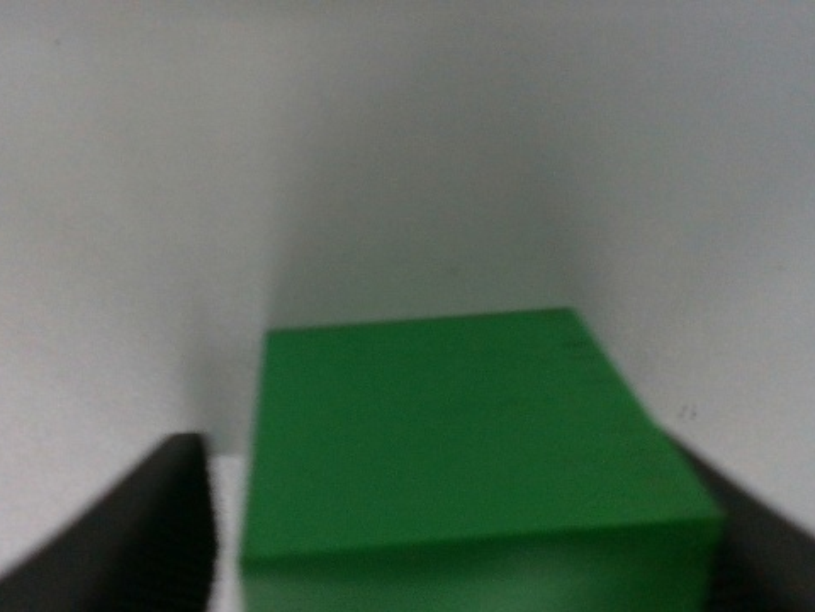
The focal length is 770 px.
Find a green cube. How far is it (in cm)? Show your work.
Pixel: (469, 444)
Edges: (253, 460), (683, 460)
Apparent size = 683 − 253 = 430 px
True size ≈ 4.9 cm
Depth = focal length × true size ÷ apparent size = 770 × 4.9 ÷ 430 = 8.8 cm
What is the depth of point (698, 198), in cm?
11.3
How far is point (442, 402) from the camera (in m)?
0.10
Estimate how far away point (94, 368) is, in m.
0.11
